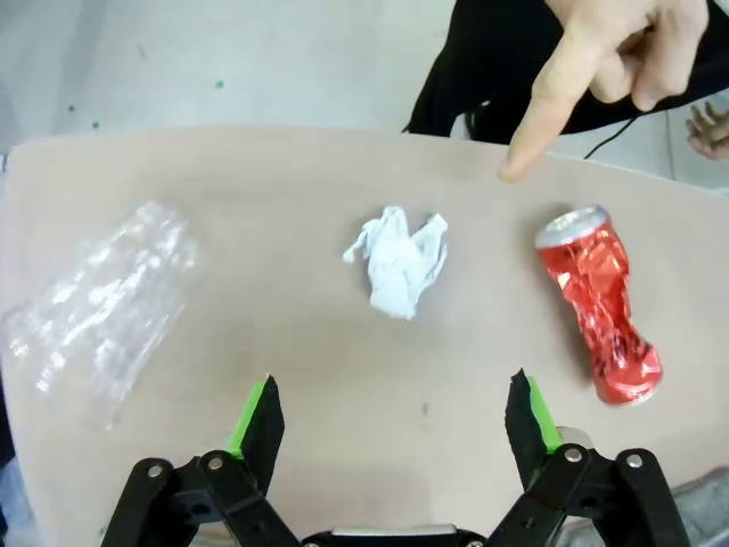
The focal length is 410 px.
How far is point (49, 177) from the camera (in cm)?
22.5
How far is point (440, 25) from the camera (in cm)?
110.1
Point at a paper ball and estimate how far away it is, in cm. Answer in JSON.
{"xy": [396, 264], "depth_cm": 22.9}
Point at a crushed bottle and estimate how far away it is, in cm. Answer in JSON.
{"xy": [97, 302], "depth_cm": 23.2}
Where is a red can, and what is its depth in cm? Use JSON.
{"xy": [598, 308], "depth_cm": 22.6}
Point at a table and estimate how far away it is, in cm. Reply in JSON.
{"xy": [285, 160], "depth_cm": 24.3}
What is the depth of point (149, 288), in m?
0.24
